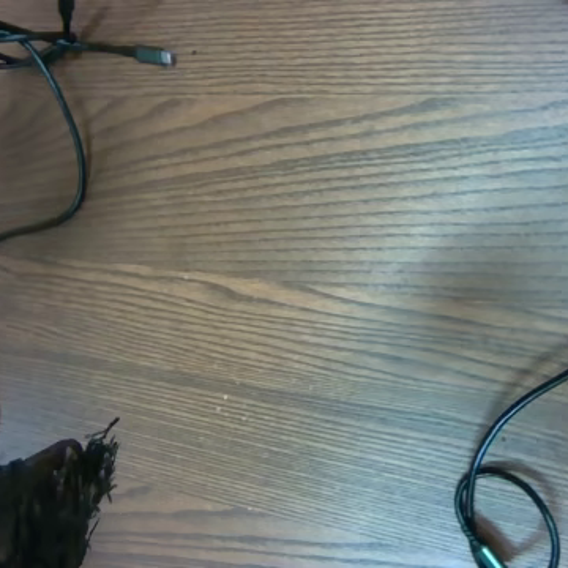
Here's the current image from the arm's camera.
Left or right of the claw is the small knot @ (13, 46)?
The small knot @ (13, 46)? left.
From the camera, how far is the small knot @ (13, 46)?
About 387mm.
In the wrist-mounted camera's picture, how far above or below the tool's aim does the small knot @ (13, 46) appear?
Shift 74mm up to line up.
